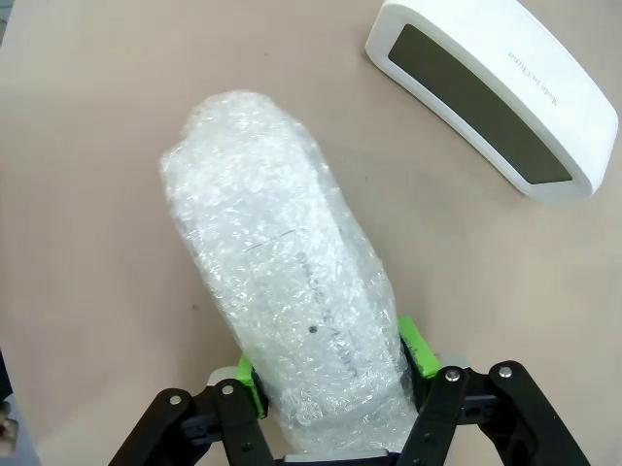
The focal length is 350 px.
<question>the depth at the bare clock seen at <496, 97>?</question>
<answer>5.1in.</answer>
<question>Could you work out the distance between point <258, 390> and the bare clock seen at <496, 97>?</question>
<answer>5.9in.</answer>
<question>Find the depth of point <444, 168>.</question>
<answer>7.5in.</answer>
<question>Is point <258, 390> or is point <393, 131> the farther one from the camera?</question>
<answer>Point <393, 131>.</answer>
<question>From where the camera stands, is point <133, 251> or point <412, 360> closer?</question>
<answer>Point <412, 360>.</answer>
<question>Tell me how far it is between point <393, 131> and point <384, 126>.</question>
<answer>0.2in.</answer>
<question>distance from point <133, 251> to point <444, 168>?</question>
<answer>7.3in.</answer>
